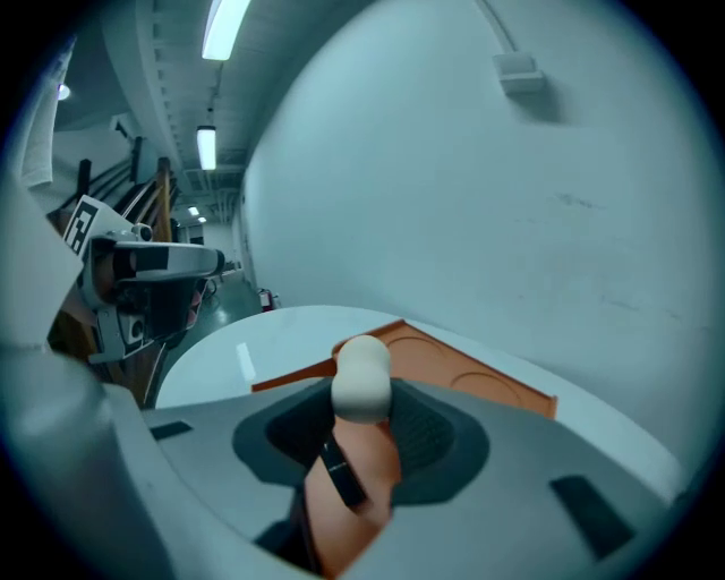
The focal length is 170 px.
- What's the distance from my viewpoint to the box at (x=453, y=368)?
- roughly 18.5 centimetres
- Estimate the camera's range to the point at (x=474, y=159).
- roughly 26.1 centimetres
